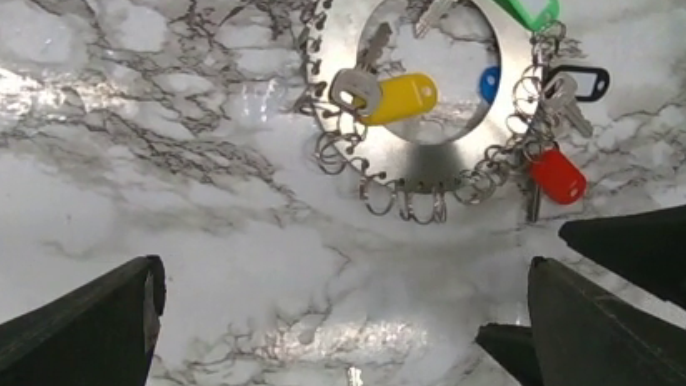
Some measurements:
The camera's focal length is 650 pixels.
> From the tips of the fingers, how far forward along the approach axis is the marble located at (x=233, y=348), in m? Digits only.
0.069
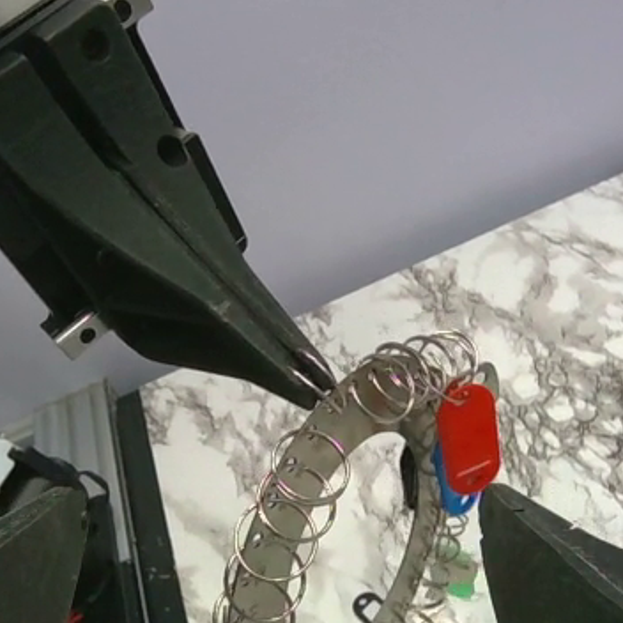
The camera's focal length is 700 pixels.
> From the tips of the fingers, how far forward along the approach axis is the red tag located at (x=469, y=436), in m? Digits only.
0.044
